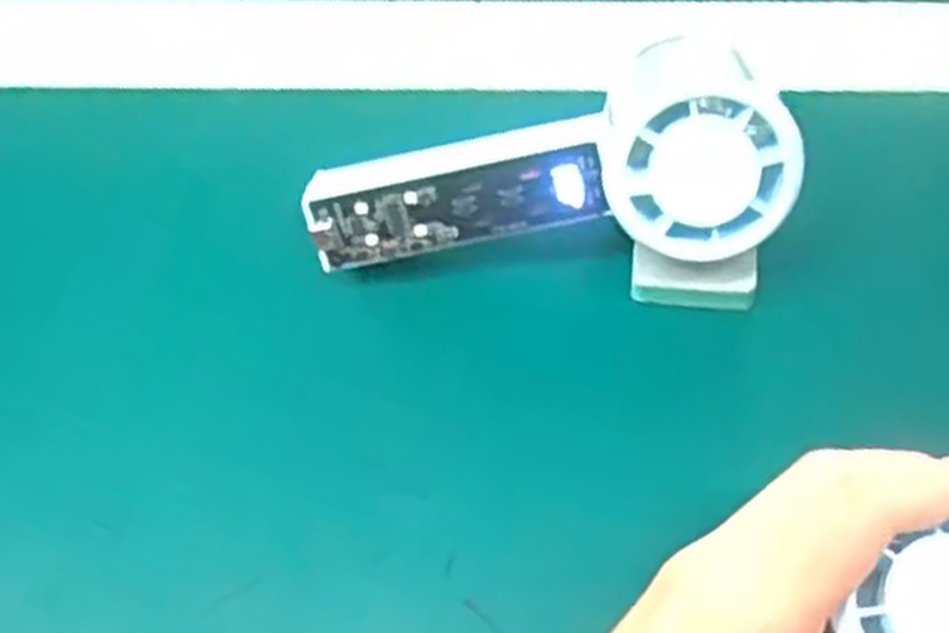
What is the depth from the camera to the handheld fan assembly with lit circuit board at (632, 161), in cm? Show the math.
Opposite edges: (313, 174), (786, 216)
Physical size across the line of sight ≈ 14.8 cm
Size in pixels = √((786 − 313)² + (216 − 174)²) = 475 px
Focal length ≈ 1150 px
Distance from the camera = focal length × physical size ÷ size in pixels = 1150 × 14.8 ÷ 475 = 35.8 cm
